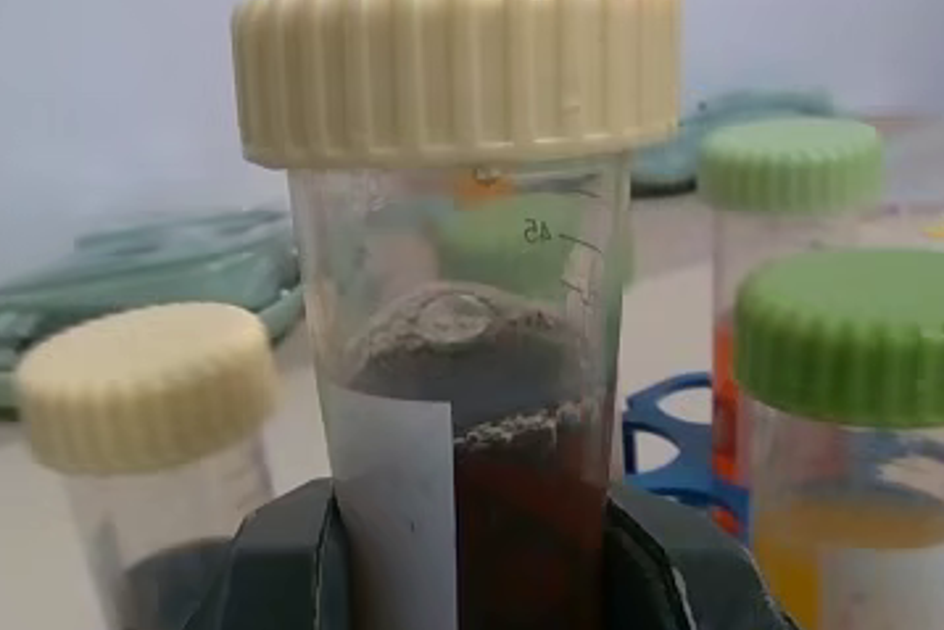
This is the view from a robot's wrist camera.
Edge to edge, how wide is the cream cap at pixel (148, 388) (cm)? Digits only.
3.5
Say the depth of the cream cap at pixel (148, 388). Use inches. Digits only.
5.3
